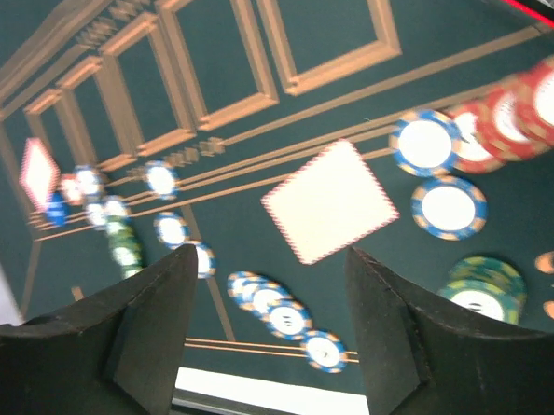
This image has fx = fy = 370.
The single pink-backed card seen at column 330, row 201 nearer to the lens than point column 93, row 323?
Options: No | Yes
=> No
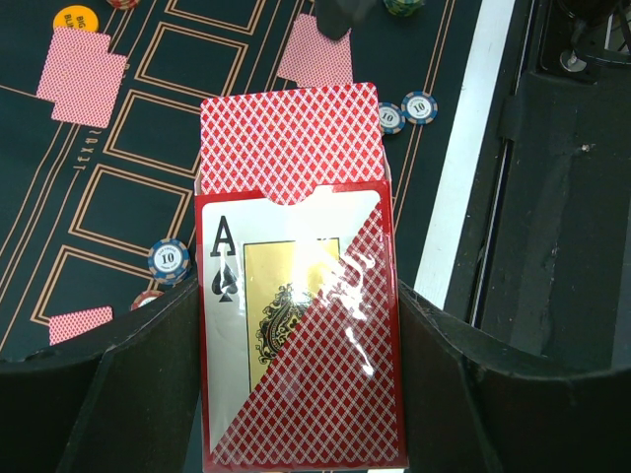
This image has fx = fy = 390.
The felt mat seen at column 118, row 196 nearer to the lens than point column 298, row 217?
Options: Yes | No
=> No
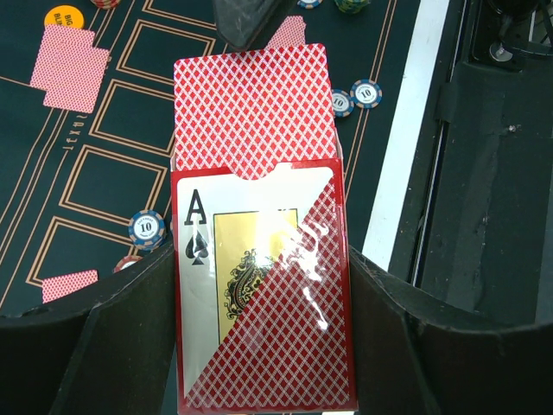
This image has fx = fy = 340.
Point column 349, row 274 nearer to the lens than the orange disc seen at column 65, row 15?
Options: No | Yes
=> Yes
